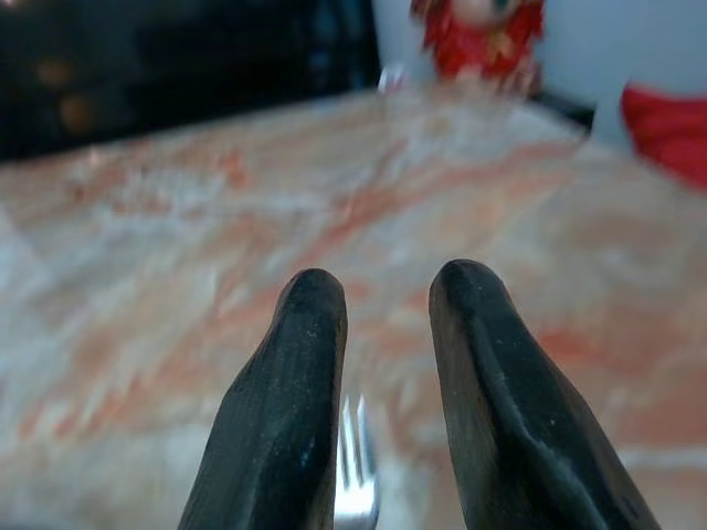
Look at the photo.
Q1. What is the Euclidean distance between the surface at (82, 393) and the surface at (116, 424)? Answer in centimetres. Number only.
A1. 4.2

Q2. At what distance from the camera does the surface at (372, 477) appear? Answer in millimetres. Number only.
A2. 187

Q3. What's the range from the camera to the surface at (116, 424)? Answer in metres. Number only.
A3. 0.235

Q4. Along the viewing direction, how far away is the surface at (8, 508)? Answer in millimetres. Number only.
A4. 205

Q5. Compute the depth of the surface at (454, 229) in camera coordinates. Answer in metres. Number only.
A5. 0.343

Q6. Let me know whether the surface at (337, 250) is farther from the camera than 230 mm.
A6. Yes.

